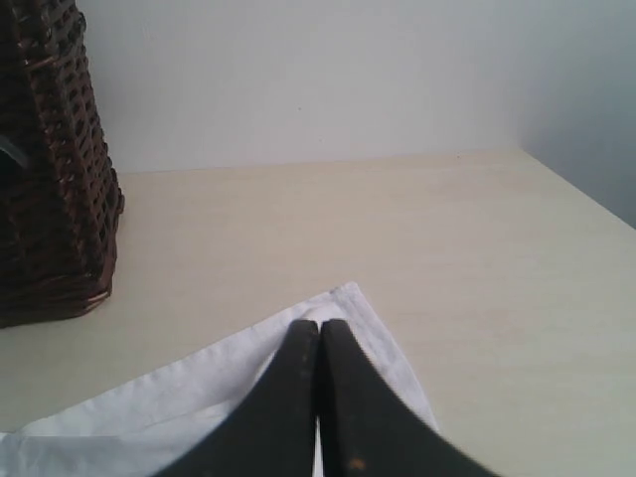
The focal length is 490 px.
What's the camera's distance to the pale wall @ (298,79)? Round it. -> 0.60 m
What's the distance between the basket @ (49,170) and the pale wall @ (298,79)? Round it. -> 0.33 m
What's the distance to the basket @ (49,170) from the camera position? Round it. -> 0.35 m
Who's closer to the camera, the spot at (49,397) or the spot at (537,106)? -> the spot at (49,397)
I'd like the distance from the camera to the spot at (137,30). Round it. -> 0.54 m
